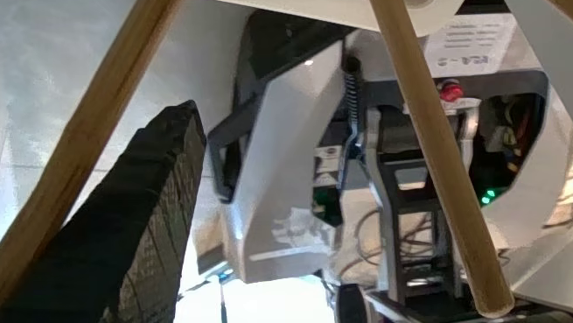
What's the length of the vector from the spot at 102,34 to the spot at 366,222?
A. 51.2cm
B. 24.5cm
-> A
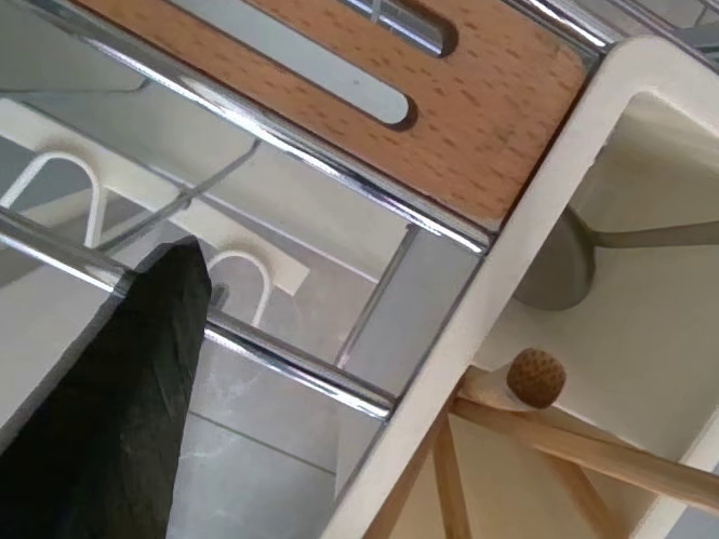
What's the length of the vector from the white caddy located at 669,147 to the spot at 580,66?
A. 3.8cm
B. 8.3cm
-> A
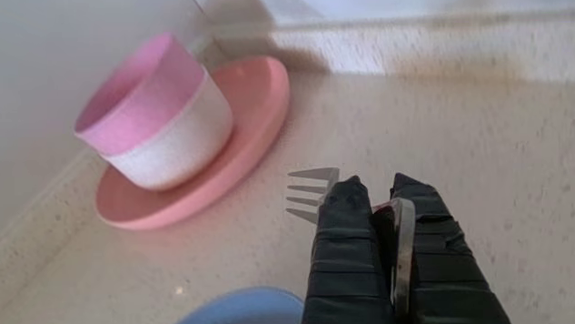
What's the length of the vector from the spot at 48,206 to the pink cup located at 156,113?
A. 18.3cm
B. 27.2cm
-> A
